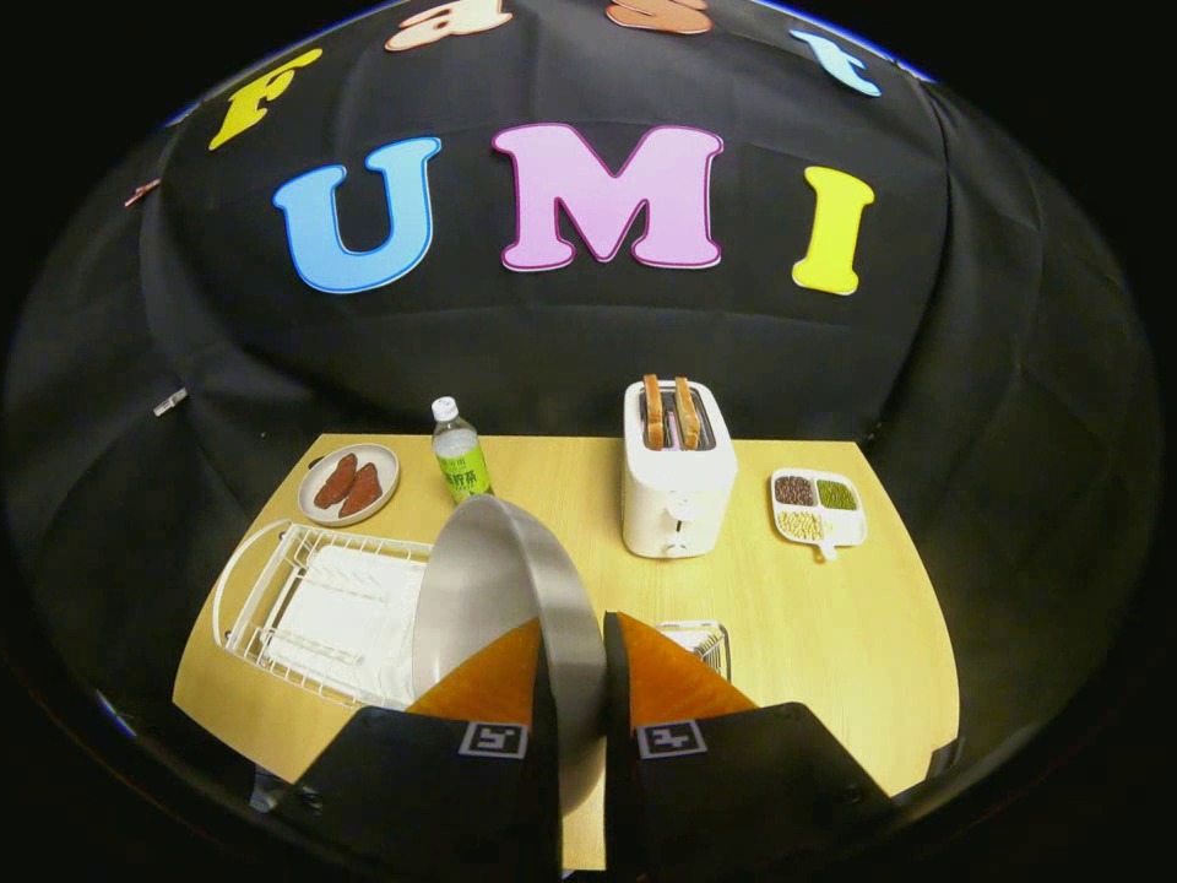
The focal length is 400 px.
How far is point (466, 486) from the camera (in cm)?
48.2
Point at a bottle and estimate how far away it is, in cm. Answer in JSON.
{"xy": [459, 454], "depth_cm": 45.3}
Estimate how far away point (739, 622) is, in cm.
39.9
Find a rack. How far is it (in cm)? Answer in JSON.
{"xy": [320, 607], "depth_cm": 40.4}
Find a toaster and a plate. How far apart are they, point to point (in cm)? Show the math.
Toaster: pixel (678, 485), depth ≈ 39.1 cm
Plate: pixel (498, 589), depth ≈ 22.0 cm
Gap in the image plane ≈ 15.4 cm
Depth gap = 39.1 - 22.0 = 17.1 cm
Distance = √(gap in the image plane² + depth gap²) = √(15.4² + 17.1²) = 23.0 cm
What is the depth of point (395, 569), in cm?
45.8
